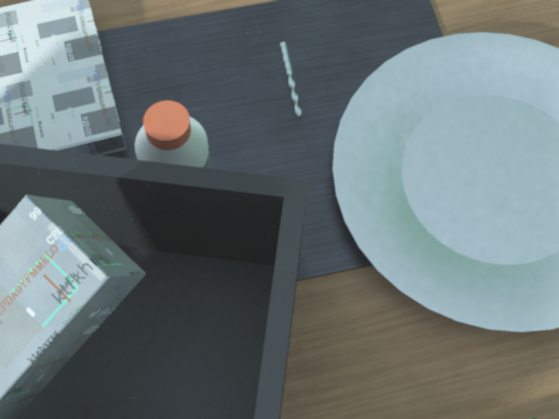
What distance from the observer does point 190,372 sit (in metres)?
0.580

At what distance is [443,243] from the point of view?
62.3 cm

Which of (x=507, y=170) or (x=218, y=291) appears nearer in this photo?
(x=218, y=291)

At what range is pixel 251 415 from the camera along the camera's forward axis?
569mm

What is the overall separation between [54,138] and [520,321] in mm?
363

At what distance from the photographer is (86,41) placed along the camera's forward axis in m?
0.668

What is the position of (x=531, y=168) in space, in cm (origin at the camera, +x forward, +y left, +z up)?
(65.0, -19.4, 3.2)

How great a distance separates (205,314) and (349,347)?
105 millimetres

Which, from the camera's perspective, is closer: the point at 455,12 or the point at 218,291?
the point at 218,291

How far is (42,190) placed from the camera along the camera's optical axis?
21.41 inches

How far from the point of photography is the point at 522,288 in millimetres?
602

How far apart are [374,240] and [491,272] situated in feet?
0.285

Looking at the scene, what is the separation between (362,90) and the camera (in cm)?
66.5

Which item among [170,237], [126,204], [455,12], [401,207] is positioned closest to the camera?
[126,204]

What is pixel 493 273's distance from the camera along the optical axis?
0.610 metres

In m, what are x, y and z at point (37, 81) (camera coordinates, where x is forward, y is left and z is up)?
(0.652, 0.187, 0.099)

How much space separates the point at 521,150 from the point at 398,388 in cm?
21.3

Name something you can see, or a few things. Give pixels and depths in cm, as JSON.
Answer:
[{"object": "plate", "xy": [497, 181], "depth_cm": 64.5}]
